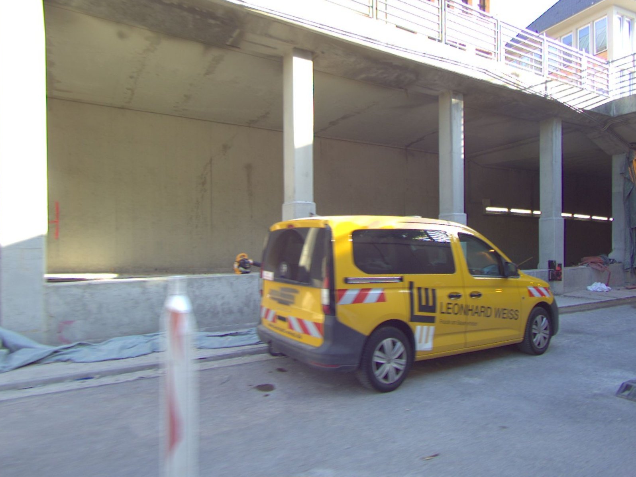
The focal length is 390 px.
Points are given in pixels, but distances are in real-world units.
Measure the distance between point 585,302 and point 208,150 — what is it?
10.3m

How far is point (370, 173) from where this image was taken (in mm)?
14030

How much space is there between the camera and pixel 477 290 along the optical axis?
4790 mm

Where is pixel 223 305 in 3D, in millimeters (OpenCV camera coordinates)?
(-1518, 1026, 6194)

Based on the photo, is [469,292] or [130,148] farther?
[130,148]

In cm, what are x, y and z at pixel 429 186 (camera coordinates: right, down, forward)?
(434, -195, 1557)

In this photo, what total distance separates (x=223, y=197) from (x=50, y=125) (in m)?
4.39

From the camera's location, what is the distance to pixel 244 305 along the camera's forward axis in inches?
252

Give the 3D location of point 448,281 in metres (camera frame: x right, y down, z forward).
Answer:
(1.48, 0.47, 4.54)

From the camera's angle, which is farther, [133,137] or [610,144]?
[610,144]

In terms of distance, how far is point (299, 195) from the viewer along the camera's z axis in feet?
22.9

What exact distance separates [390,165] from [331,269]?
11.4 metres

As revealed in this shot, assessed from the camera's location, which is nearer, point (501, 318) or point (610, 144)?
point (501, 318)

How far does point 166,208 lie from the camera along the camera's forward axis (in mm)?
10253

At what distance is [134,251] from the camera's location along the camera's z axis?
9.81 m

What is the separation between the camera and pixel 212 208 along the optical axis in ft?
35.9

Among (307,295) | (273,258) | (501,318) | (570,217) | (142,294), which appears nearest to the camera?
(307,295)

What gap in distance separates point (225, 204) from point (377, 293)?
26.4ft

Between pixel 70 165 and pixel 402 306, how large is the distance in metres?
8.69

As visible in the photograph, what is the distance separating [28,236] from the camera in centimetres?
475

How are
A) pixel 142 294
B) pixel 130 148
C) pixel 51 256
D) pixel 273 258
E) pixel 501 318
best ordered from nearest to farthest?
1. pixel 273 258
2. pixel 501 318
3. pixel 142 294
4. pixel 51 256
5. pixel 130 148

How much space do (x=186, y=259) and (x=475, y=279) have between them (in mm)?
7936

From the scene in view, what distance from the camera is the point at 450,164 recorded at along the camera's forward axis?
360 inches
